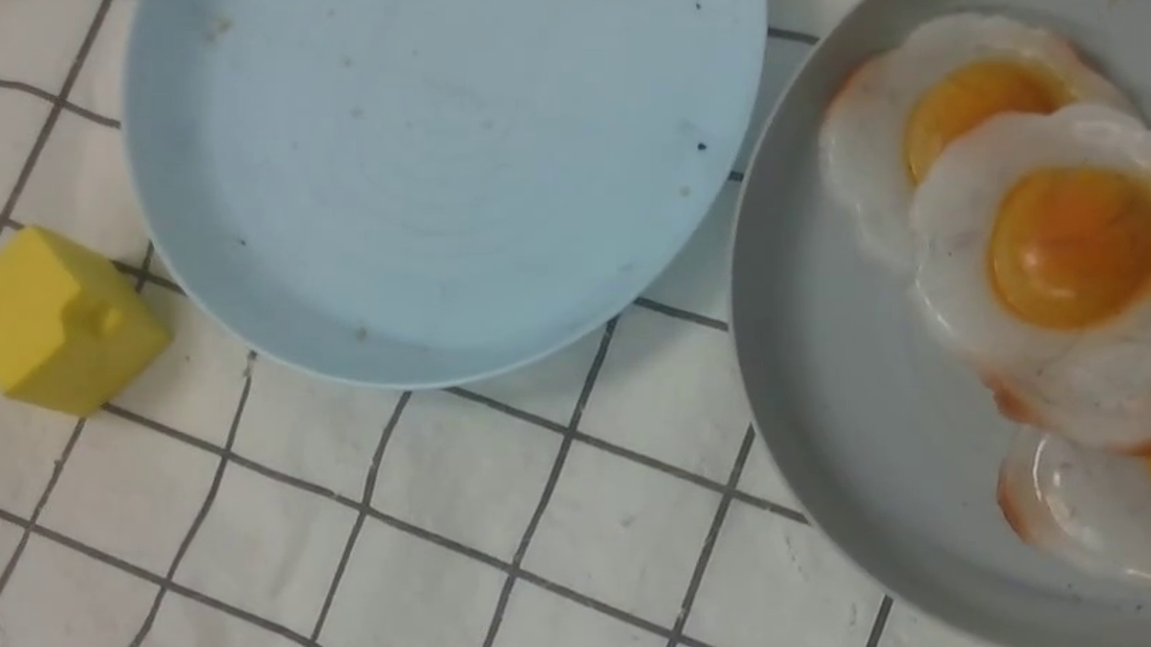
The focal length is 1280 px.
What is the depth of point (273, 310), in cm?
36.2
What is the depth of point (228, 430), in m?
0.37
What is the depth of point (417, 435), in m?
0.35
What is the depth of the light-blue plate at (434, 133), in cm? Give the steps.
Real span ≈ 17.3 cm
Edges: (132, 173), (726, 173)
Span in the image = 726 - 132 = 594 px
Distance from the camera = focal length * real span / span in the image = 1280 * 17.3 / 594 = 37.3 cm
